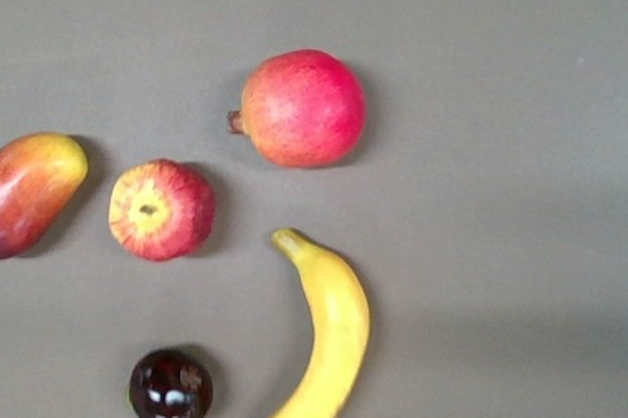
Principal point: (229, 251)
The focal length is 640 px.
**where is the apple relative to the camera? answer as x, y, z in cm, using x right, y down, z forward.**
(-4.4, -2.7, 41.0)

**quick one: x, y, z of the banana from the camera in cm? axes x right, y down, z forward.**
(5.8, 7.3, 43.0)

